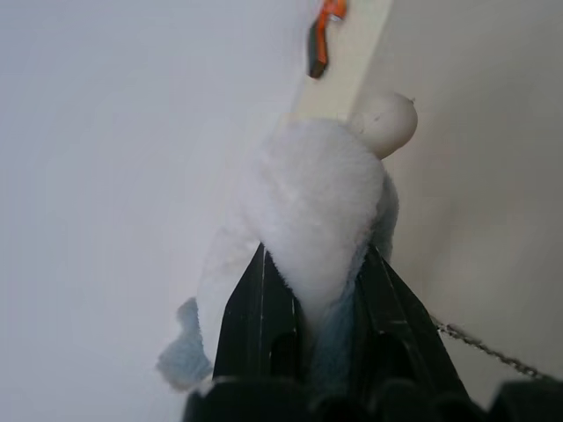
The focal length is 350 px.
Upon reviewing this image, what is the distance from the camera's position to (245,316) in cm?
6.3

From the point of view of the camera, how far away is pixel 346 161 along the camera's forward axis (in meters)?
0.078

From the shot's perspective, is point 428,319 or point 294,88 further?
point 294,88

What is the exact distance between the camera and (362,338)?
0.064m

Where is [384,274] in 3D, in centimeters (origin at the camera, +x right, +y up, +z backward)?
(2.1, -1.3, -7.1)

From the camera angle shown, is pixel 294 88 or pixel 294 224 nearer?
pixel 294 224

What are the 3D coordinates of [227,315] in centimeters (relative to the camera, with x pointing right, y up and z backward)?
(-1.0, -1.9, -6.4)

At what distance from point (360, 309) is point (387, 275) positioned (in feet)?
0.033

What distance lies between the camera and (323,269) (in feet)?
0.222

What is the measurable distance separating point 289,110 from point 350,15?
0.546ft

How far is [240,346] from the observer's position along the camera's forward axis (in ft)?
0.197

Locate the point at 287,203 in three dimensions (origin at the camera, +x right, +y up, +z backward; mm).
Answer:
(1, 2, -76)

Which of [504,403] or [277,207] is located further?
[277,207]

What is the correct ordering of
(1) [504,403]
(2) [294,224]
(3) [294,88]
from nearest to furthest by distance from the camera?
(1) [504,403] < (2) [294,224] < (3) [294,88]

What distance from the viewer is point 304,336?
66 millimetres

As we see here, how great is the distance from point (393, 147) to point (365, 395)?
0.203ft

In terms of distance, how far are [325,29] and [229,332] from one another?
0.539m

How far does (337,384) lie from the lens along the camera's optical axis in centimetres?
6.9

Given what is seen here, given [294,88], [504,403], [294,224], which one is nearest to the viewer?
[504,403]

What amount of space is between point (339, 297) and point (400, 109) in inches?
2.10

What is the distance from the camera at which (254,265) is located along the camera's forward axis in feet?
0.237

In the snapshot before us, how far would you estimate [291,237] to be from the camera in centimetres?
7.1

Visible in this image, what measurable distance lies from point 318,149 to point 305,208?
16mm
